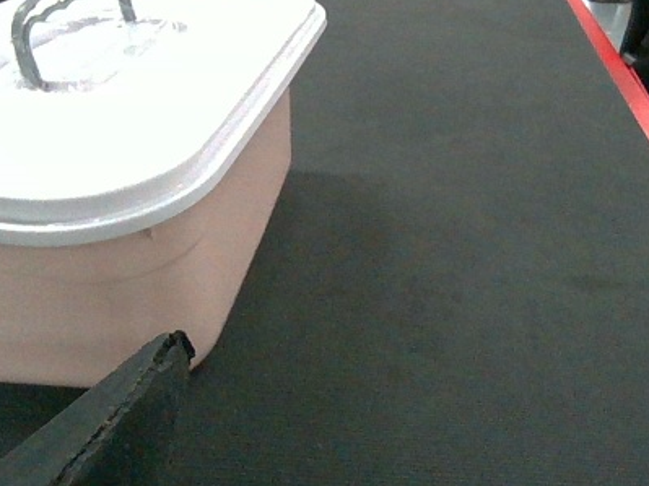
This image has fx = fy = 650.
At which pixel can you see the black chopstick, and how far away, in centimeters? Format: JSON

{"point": null, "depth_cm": null}

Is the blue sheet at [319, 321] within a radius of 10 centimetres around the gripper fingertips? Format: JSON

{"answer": null}

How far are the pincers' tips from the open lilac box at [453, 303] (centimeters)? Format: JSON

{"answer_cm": null}

Is the box at [69, 270] left or right of the robot hand? Format: JSON

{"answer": "left"}

